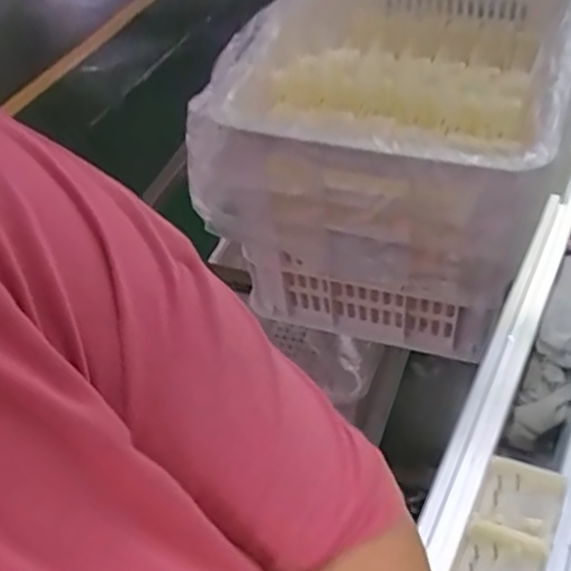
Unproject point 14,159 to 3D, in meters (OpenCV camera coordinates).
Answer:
(-0.079, -0.036, 0.207)

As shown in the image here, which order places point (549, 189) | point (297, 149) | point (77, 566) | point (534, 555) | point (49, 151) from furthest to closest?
point (297, 149) > point (549, 189) > point (534, 555) > point (49, 151) > point (77, 566)

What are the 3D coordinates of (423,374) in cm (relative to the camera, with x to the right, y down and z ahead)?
(31.1, 20.0, 145.3)

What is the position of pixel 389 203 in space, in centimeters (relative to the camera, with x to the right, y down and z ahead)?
(11.4, -8.7, 72.7)

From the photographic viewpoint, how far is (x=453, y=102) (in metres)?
0.857

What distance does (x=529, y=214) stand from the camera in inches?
25.52

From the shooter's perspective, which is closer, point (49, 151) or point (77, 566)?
point (77, 566)

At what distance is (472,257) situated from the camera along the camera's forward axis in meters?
0.714

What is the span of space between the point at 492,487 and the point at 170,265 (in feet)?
0.895

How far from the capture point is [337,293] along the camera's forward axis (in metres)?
0.871

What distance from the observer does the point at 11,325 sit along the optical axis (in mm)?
187

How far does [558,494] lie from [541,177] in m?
0.337

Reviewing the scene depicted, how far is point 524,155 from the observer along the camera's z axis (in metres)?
0.646

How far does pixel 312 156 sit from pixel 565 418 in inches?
14.05

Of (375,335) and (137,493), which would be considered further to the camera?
(375,335)

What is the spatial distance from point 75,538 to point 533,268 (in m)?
0.602

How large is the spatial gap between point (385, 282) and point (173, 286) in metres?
0.574

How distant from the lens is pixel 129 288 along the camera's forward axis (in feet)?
0.723

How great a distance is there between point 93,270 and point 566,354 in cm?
41.3

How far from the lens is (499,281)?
706 mm

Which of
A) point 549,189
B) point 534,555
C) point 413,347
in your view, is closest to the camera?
point 534,555

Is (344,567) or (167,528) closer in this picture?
(167,528)

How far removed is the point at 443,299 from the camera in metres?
0.778
